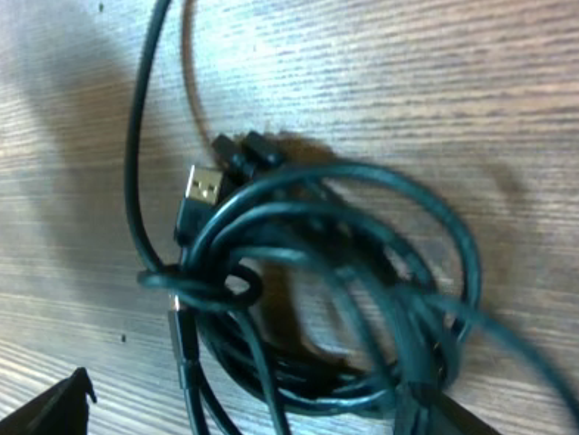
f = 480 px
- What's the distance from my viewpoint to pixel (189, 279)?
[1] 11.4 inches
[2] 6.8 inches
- 2
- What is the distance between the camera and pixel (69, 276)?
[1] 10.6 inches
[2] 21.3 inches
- 1
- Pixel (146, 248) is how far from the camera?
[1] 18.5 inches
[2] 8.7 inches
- 2
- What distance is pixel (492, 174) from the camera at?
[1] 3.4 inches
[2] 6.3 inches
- 2
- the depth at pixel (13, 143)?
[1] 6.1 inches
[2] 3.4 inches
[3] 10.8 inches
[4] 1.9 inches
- 3
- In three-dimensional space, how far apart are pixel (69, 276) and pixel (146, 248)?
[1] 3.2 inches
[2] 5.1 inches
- 1
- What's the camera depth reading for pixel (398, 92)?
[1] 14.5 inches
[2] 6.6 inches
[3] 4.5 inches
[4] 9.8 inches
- 2
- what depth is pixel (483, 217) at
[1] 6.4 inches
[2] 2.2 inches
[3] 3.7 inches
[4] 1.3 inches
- 1
